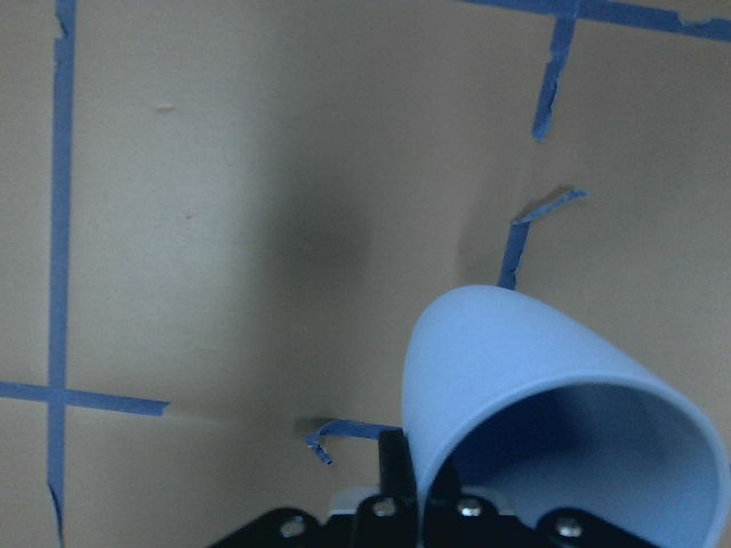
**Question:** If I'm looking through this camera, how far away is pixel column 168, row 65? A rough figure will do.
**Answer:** 26 cm

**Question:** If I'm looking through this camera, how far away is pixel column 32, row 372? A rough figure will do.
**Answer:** 30 cm

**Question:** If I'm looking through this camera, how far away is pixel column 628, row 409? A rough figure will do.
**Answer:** 17 cm

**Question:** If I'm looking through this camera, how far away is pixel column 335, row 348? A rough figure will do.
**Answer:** 30 cm

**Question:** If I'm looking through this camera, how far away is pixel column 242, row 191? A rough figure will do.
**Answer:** 27 cm

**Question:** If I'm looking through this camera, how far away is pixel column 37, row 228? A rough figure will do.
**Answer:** 28 cm

